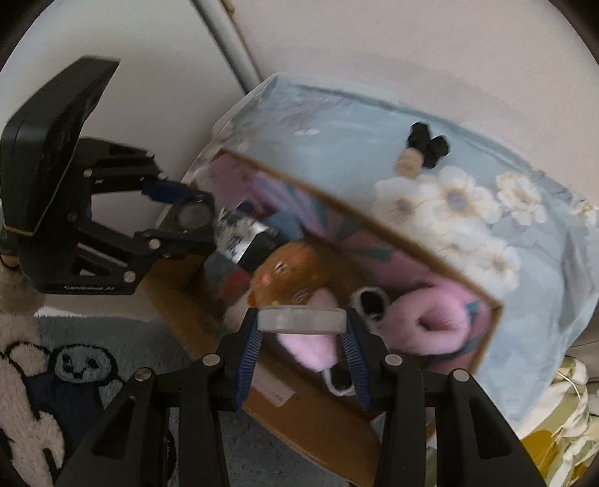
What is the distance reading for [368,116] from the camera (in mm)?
337

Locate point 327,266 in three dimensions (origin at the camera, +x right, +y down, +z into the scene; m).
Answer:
(0.031, 0.025, 0.261)

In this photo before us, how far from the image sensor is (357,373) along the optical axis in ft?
0.265

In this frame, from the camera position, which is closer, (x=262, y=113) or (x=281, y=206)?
(x=281, y=206)

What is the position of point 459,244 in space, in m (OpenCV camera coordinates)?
(0.190, -0.001, 0.232)

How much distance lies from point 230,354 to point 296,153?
31.5cm

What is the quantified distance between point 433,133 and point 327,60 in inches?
8.71

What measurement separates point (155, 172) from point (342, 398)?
0.855ft

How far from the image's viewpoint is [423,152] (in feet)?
0.877

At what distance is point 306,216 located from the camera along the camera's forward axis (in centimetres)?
24.8

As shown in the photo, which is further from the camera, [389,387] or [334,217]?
[334,217]

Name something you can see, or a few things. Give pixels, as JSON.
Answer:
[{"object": "shaggy blue-grey rug", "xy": [109, 339]}]

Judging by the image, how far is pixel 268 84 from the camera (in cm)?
39.8

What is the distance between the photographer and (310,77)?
0.386m

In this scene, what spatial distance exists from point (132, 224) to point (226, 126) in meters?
0.258

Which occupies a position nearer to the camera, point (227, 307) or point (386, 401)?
point (386, 401)

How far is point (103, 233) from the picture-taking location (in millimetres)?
99

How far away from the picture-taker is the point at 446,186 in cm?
26.2
